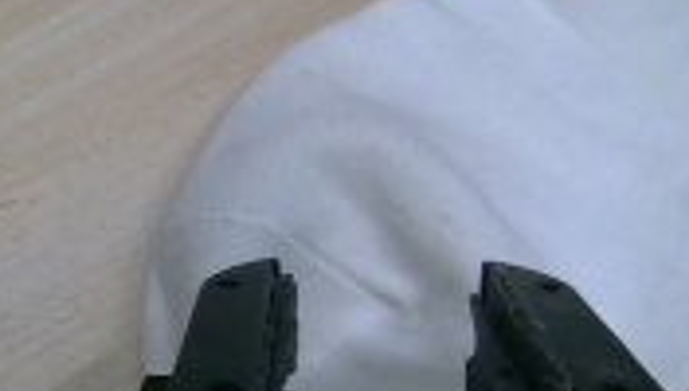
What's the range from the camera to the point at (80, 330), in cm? 11.6 centimeters
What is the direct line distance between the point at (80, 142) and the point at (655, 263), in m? 0.092 meters
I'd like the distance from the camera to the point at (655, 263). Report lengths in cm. 13.4 centimeters
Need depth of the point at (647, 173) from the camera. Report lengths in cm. 14.8 centimeters
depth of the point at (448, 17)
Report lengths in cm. 16.0 centimeters
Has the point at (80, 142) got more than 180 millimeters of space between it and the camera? nope
